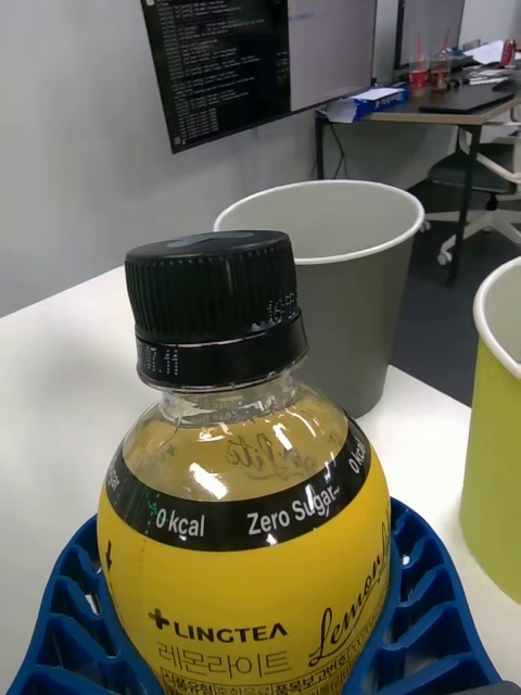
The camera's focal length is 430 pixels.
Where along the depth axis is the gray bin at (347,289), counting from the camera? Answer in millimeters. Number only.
370
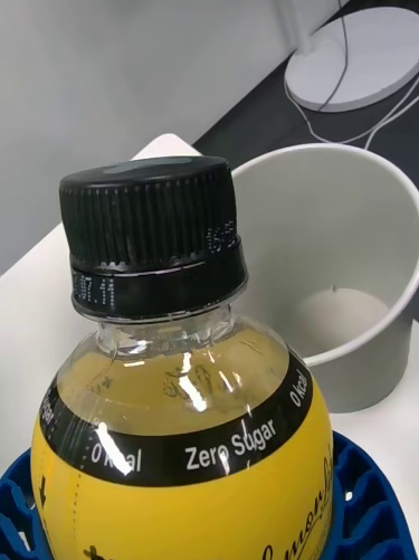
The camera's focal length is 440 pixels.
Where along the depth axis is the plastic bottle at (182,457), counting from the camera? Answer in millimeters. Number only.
82
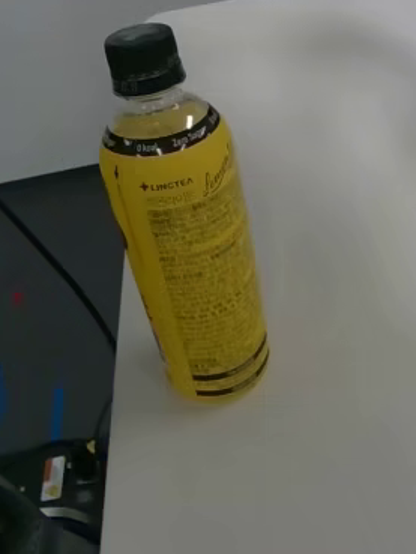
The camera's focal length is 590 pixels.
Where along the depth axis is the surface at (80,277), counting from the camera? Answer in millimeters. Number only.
1658
